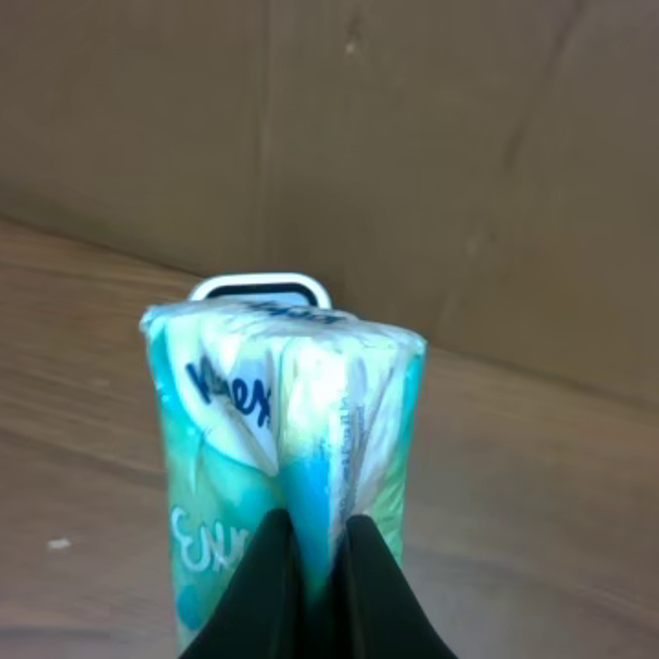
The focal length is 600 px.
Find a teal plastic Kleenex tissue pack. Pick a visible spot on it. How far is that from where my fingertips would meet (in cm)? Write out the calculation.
Where the fingertips would meet: at (337, 544), depth ≈ 9.5 cm
Teal plastic Kleenex tissue pack: at (290, 381), depth ≈ 8.8 cm
Ahead = object depth − fingertip depth = 8.8 − 9.5 = -0.7 cm
Right of the fingertips ≈ -0.7 cm
Down from the fingertips ≈ -2.7 cm
Total distance = √(ahead² + right² + down²) = √((-0.7)² + (-0.7)² + (-2.7)²) = 2.9 cm
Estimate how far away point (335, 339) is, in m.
0.092
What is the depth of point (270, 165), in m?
0.381
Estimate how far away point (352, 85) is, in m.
0.320
